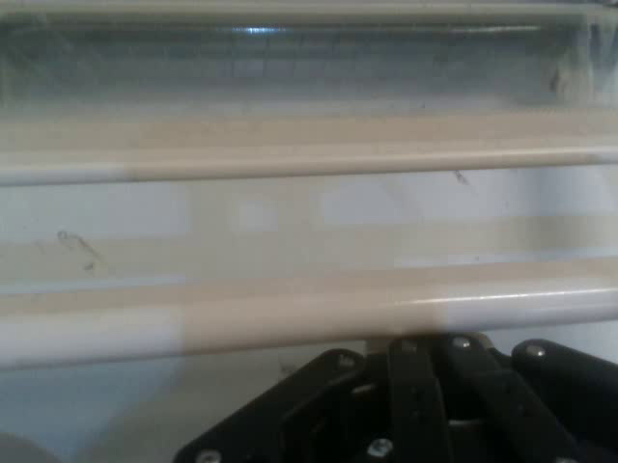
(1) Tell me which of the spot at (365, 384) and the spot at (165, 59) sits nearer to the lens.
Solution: The spot at (365, 384) sits closer.
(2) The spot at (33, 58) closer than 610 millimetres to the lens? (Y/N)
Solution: Y.
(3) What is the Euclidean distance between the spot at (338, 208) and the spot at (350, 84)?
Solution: That's roughly 94 millimetres.
